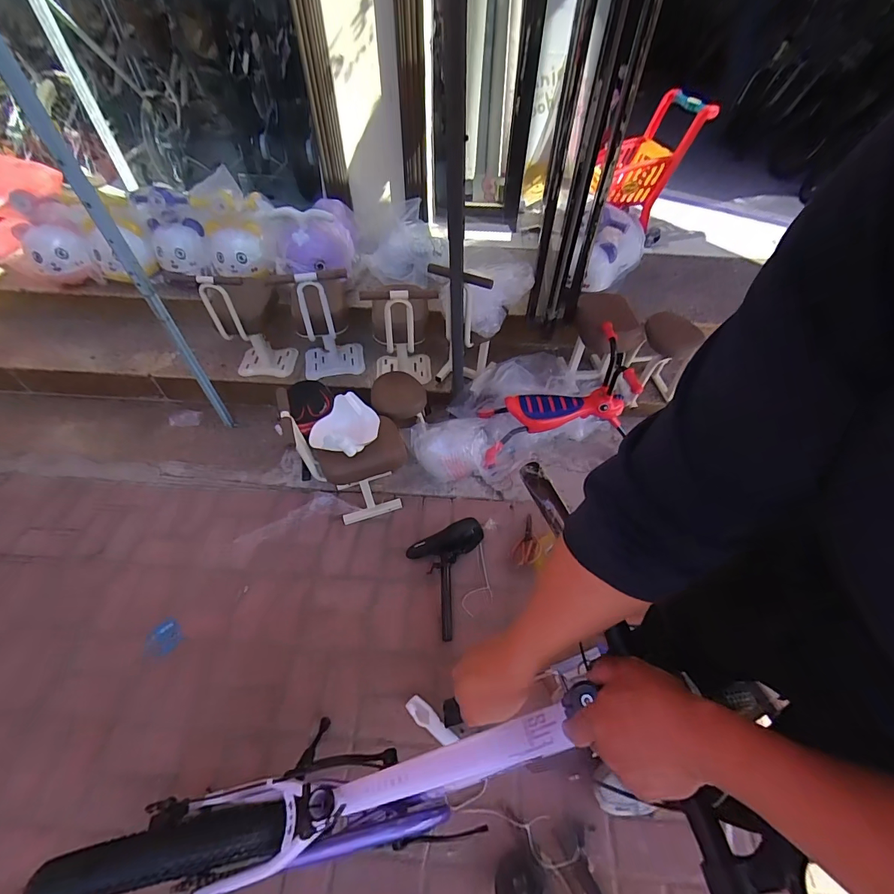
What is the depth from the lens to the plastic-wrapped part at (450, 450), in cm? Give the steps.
Edge pixels: (410, 444), (491, 445)
Physical size parallel to the image plane ≈ 27.5 cm
Apparent size = √((491 - 410)² + (445 - 444)²) = 81 px
Focal length ≈ 420 px
Depth = focal length × physical size / apparent size = 420 × 27.5 / 81 = 142.6 cm
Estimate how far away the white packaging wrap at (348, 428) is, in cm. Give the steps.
Edge pixels: (353, 393), (312, 448)
Physical size parallel to the image plane ≈ 19.3 cm
Apparent size = √((353 - 312)² + (448 - 393)²) = 69 px
Depth = focal length × physical size / apparent size = 420 × 19.3 / 69 = 117.5 cm
